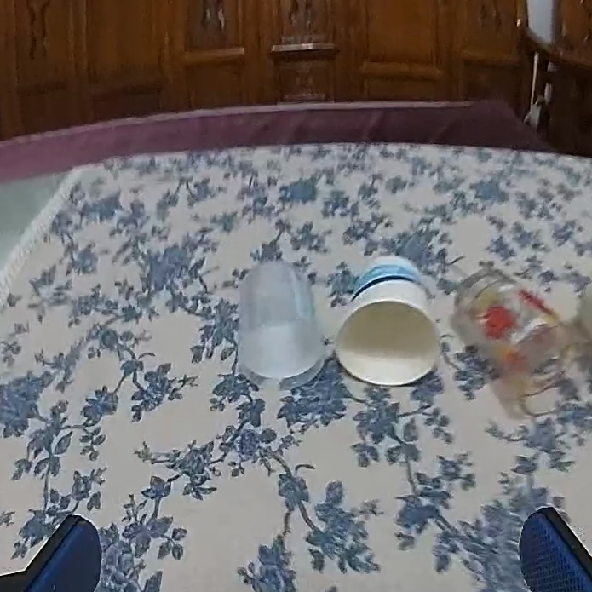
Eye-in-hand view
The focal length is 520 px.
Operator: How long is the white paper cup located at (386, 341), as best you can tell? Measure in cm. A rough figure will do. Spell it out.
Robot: Ten centimetres.
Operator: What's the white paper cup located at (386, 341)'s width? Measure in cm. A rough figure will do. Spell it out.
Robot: Six centimetres.
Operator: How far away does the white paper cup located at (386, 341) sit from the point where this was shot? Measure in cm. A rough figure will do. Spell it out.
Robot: Thirty-five centimetres.
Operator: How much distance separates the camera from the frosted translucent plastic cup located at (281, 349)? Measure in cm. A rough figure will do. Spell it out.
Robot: Thirty-nine centimetres.
